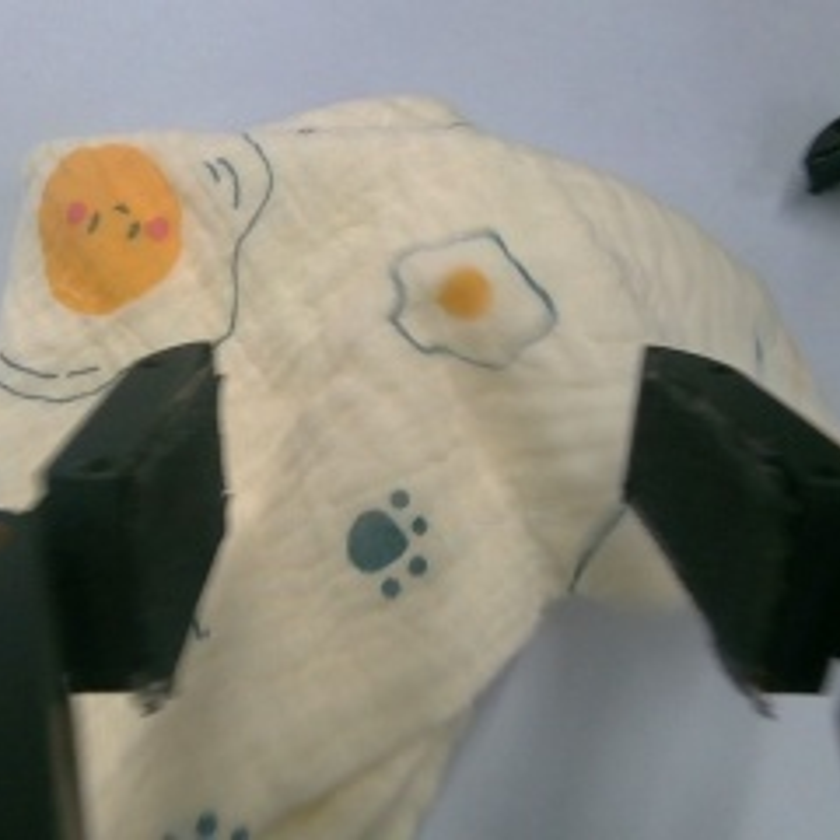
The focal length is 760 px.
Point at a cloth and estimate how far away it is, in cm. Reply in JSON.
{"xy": [432, 281], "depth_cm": 16.8}
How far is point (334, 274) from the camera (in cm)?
17.2
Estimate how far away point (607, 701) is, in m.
0.165
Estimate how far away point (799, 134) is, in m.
0.227
